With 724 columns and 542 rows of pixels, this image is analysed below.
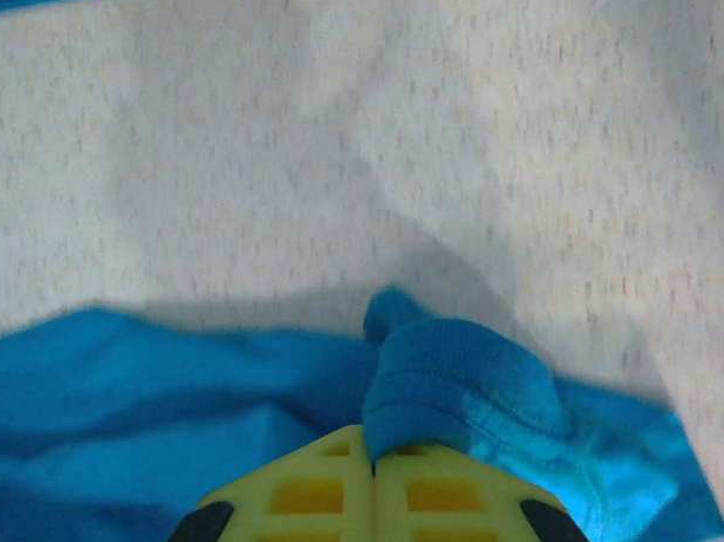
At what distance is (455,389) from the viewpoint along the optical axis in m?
0.088

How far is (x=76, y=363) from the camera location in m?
0.267

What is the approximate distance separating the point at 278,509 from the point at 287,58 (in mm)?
286

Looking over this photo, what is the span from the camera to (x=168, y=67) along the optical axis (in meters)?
0.308

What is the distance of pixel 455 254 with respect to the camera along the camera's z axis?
0.253 m

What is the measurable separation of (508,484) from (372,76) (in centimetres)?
26.4

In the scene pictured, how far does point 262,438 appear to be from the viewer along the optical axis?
0.235 m

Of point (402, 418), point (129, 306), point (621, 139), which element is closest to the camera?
point (402, 418)

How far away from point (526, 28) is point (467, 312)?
0.173 m

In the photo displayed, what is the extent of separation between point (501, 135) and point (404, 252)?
87 mm

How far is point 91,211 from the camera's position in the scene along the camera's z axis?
0.296 metres

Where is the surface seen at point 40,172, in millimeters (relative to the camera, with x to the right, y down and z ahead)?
(-213, -65, 308)

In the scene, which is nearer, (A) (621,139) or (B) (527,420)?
(B) (527,420)

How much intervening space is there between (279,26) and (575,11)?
0.182 meters

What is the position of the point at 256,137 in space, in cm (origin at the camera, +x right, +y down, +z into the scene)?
(-6.5, -8.2, 28.7)

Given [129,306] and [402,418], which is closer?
[402,418]

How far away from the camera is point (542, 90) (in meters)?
0.264

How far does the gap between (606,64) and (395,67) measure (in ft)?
0.396

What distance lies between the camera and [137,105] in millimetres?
306

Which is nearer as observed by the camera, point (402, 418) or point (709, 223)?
point (402, 418)

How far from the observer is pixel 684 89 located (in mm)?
251

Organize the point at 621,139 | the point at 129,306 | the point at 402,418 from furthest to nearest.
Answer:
the point at 129,306, the point at 621,139, the point at 402,418

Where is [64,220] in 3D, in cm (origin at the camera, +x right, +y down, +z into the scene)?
(-19.1, -3.3, 29.8)
